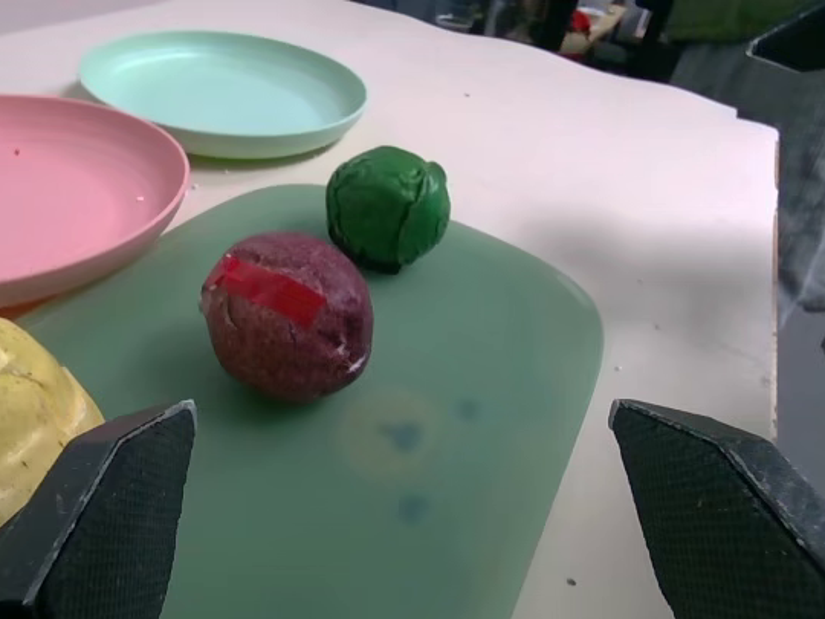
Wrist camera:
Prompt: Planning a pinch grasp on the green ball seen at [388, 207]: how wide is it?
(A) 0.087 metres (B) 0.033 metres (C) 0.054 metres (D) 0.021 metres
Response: (C) 0.054 metres

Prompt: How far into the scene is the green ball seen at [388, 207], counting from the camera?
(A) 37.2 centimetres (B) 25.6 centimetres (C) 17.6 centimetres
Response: (B) 25.6 centimetres

